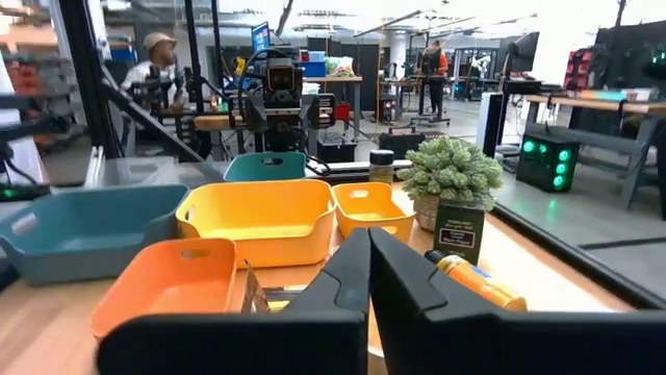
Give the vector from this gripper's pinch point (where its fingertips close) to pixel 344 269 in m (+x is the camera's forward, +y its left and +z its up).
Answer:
(-0.033, 0.008, 0.000)

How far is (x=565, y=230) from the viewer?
2.453m

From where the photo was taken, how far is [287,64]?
0.587 m

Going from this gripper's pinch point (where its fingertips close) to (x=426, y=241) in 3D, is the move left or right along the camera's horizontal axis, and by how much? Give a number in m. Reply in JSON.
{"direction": "right", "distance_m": 0.132}

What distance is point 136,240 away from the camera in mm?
501

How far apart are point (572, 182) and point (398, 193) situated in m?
3.637

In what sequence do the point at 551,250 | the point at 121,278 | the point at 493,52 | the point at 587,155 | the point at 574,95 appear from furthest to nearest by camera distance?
1. the point at 493,52
2. the point at 587,155
3. the point at 574,95
4. the point at 551,250
5. the point at 121,278

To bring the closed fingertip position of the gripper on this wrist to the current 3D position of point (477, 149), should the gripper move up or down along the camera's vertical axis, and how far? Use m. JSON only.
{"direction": "up", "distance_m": 0.078}

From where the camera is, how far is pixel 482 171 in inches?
19.51

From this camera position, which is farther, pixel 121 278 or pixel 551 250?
pixel 551 250

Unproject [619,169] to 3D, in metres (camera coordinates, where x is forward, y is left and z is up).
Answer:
(3.199, -2.726, 0.177)

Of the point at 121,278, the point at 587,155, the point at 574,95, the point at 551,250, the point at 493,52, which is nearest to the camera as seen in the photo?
the point at 121,278

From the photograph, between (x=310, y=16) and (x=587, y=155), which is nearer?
(x=587, y=155)

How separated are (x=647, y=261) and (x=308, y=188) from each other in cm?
248.7

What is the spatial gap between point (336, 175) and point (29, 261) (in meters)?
0.548

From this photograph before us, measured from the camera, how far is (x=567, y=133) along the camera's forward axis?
3.142 meters

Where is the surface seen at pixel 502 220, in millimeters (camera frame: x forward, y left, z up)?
(587, -293, -56)

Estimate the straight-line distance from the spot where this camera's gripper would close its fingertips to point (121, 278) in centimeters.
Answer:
30.6

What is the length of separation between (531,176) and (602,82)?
1093 millimetres

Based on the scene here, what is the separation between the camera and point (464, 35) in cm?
448.4

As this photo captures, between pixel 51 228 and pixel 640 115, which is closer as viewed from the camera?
pixel 51 228

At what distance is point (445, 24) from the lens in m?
4.472

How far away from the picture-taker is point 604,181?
3475mm

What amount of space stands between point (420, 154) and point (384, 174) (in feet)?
0.356

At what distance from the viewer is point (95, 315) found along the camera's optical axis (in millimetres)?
270

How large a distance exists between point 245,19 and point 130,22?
50.07 inches

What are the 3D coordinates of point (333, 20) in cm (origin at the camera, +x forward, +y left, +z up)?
(443.2, -1.2, 218.8)
